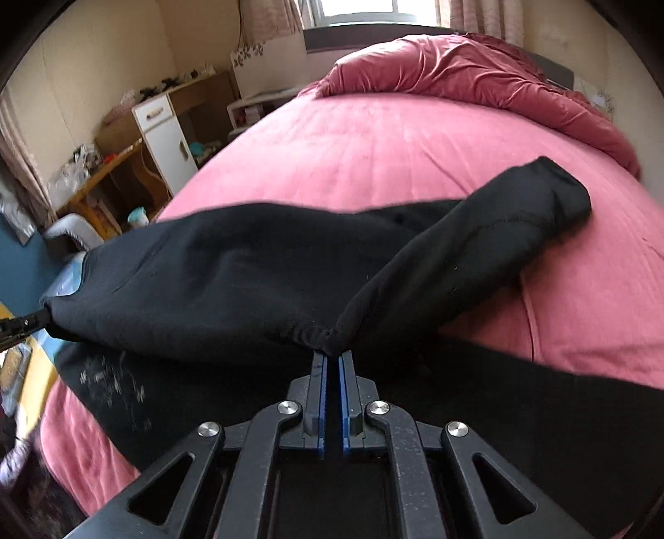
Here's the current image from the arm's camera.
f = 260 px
Input: Identify the one closer to the camera: the white cabinet at (x=166, y=133) or pixel (x=462, y=279).
A: pixel (x=462, y=279)
B: the white cabinet at (x=166, y=133)
Output: A: pixel (x=462, y=279)
Input: Is the pants at (x=249, y=281) less than 9 cm away from where the picture was taken?
A: No
B: Yes
Output: A: No
Input: How far apart are pixel (x=461, y=361) and the white cabinet at (x=166, y=133) in real space, point to point?
A: 162.3 cm
B: 350.9 cm
C: 758.7 cm
D: 1640.4 cm
Output: A: 162.3 cm
Input: Tell me how far into the scene pixel (x=318, y=118) sits, measured from the camera.
A: 205.5 cm
B: 106.1 cm
C: 28.3 cm
D: 54.8 cm
Output: D: 54.8 cm
Input: How far is pixel (x=461, y=361) from me, looking through this camera?
A: 25.8 cm
B: 14.1 cm
Output: B: 14.1 cm
Input: Do you think pixel (x=356, y=456) or pixel (x=174, y=365) is closer to the camera?
A: pixel (x=174, y=365)
B: pixel (x=356, y=456)
Output: B: pixel (x=356, y=456)
Input: what is distance of pixel (x=183, y=145) to the camera
A: 81.2 cm
B: 56.3 cm
C: 117.2 cm
D: 169.0 cm
Output: C: 117.2 cm
Input: How far away does pixel (x=464, y=158) sit from the point where this was shot?
A: 34.0 cm
B: 54.0 cm
Output: A: 34.0 cm
